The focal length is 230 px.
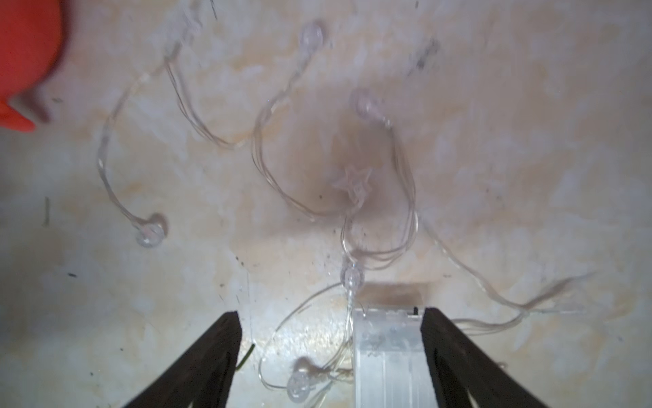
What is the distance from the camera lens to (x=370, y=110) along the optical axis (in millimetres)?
163

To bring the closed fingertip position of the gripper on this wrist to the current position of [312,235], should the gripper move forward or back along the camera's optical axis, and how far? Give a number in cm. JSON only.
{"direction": "forward", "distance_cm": 7.3}

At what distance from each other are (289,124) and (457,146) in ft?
0.395

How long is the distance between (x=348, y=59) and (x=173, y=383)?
0.599ft

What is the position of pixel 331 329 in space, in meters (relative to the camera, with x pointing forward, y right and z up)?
(0.168, 0.002, -0.089)

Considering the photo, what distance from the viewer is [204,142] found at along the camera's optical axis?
17.4 cm

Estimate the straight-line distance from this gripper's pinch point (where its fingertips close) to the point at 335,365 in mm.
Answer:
96

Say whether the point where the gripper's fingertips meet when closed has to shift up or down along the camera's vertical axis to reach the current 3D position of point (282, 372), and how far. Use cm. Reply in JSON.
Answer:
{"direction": "down", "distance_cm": 7.0}

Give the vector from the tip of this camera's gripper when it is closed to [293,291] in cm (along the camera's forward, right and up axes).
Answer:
(7.5, -2.6, -1.2)

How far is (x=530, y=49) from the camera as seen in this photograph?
0.153 metres

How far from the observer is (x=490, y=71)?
0.510 ft

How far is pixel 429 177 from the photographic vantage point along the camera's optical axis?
16.0cm

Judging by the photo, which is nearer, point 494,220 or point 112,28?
point 494,220

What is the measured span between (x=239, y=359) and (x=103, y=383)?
116 millimetres

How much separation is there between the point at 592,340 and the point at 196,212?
0.952ft

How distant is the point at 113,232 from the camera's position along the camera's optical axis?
18.2cm

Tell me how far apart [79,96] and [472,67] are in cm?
29.9

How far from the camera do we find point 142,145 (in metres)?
0.179

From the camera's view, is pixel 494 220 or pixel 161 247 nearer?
pixel 494 220

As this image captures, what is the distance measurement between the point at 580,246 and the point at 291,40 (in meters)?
0.240

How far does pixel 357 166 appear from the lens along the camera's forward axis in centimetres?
16.4

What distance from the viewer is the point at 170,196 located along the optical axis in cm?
17.7

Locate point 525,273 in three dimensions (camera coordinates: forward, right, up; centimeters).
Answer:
(15.6, 13.5, -4.7)

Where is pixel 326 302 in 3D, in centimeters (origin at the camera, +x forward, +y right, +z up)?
(16.8, -0.1, -7.0)

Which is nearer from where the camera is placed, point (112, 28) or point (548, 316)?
point (548, 316)
